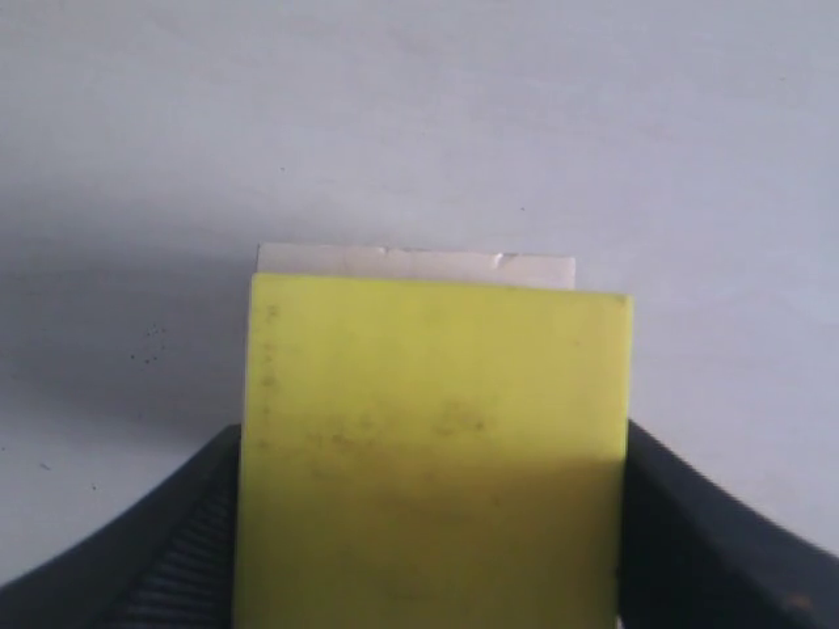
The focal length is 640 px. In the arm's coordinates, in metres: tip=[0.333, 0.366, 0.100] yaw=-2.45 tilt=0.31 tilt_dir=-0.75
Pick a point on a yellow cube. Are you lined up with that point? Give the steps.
Yellow cube: pixel (433, 447)
Going straight down, the gripper lands at: (426, 470)
Gap right in the picture ~ 0.001 m
Gap up in the picture ~ 0.011 m
Picture right, in the arm's axes = (cos(yaw), sin(yaw)) = (cos(-2.45), sin(-2.45)) = (-0.770, -0.638)
Picture up, in the arm's axes = (-sin(yaw), cos(yaw)) = (0.638, -0.770)
Move = gap right * picture right + gap up * picture up = 0.001 * (-0.770, -0.638) + 0.011 * (0.638, -0.770) = (0.006, -0.009) m
New position = tip + move = (0.333, 0.366) + (0.006, -0.009) = (0.339, 0.357) m
Length of the move = sqrt(0.006**2 + (-0.009)**2) = 0.011 m
Lined up (within 0.02 m)? 0.011 < 0.02, so yes
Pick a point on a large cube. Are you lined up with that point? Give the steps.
Large cube: pixel (413, 266)
Going straight down, the gripper lands at: (426, 470)
Gap right in the picture ~ -0.004 m
Gap up in the picture ~ 0.037 m
Picture right, in the arm's axes = (cos(yaw), sin(yaw)) = (cos(-2.45), sin(-2.45)) = (-0.770, -0.638)
Picture up, in the arm's axes = (-sin(yaw), cos(yaw)) = (0.638, -0.770)
Move = gap right * picture right + gap up * picture up = -0.004 * (-0.770, -0.638) + 0.037 * (0.638, -0.770) = (0.027, -0.026) m
New position = tip + move = (0.333, 0.366) + (0.027, -0.026) = (0.360, 0.340) m
Length of the move = sqrt(0.027**2 + (-0.026)**2) = 0.037 m
Lined up (within 0.02 m)? 0.037 >= 0.02, so no
